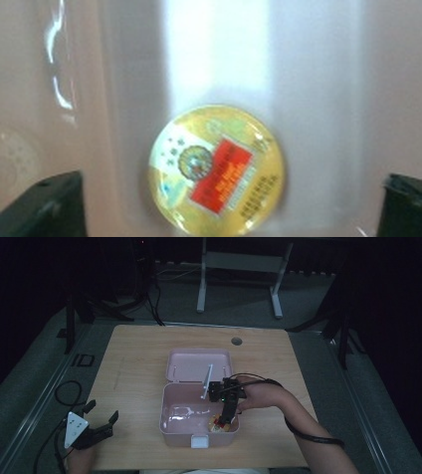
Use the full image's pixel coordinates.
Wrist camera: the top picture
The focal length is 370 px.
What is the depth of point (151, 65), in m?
0.205
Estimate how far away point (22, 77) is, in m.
0.208
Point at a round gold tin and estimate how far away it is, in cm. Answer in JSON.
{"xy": [218, 173], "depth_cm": 18.9}
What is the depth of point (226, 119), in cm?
18.8
